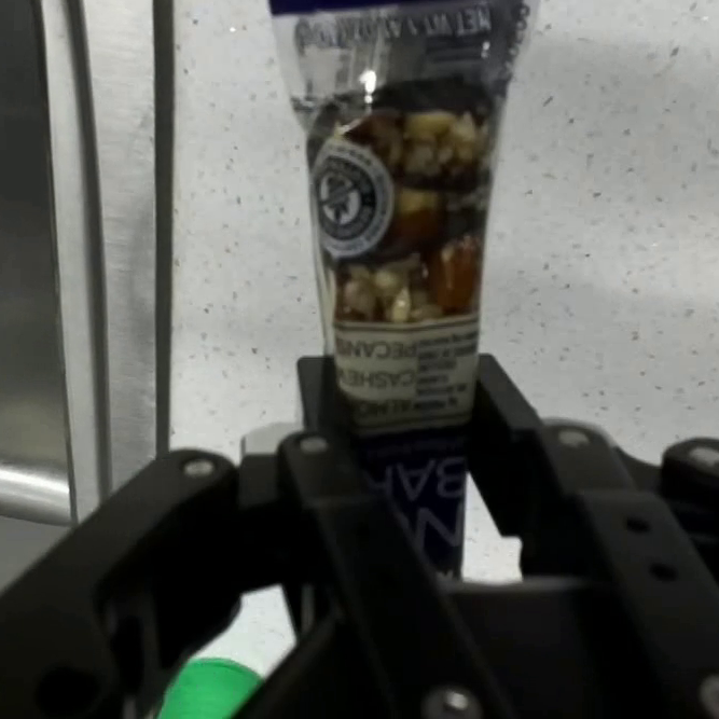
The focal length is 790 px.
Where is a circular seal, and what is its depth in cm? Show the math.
Pixel: (350, 181)
Endpoints: (342, 138), (364, 252)
Span in pixels = sqrt((364 - 342)^2 + (252 - 138)^2) = 116 px
True span: about 2.0 cm
Distance = focal length * true span / span in pixels = 790 * 2.0 / 116 = 13.6 cm
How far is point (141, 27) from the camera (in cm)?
27.7
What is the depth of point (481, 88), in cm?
12.3
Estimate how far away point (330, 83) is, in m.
0.124
